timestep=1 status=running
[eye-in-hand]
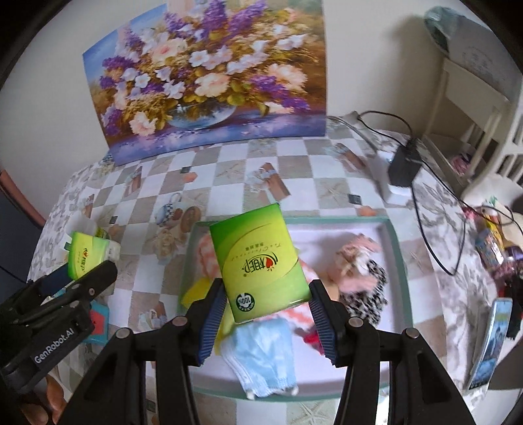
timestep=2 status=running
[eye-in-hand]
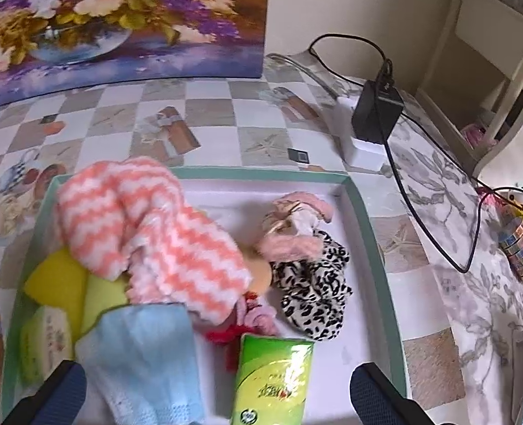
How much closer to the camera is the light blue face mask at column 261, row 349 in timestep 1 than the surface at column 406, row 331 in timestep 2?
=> 7.2 centimeters
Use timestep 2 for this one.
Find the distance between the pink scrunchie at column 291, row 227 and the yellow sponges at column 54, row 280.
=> 18.0 centimeters
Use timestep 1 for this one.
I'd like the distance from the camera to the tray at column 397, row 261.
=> 23.3 centimeters
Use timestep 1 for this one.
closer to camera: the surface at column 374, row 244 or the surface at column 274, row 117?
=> the surface at column 374, row 244
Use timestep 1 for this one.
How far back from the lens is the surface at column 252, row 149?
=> 40.5 centimeters
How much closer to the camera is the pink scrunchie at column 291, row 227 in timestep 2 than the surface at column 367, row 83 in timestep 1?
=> 13.0 centimeters
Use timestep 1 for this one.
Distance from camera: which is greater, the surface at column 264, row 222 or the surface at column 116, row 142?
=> the surface at column 116, row 142
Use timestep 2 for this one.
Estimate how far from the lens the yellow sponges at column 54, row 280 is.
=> 19.3 centimeters
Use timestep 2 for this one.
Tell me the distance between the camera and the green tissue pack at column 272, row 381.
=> 17.6 centimeters
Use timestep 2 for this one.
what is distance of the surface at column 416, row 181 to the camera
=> 38.5 centimeters
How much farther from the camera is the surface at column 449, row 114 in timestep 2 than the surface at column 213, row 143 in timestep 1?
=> 18.1 centimeters
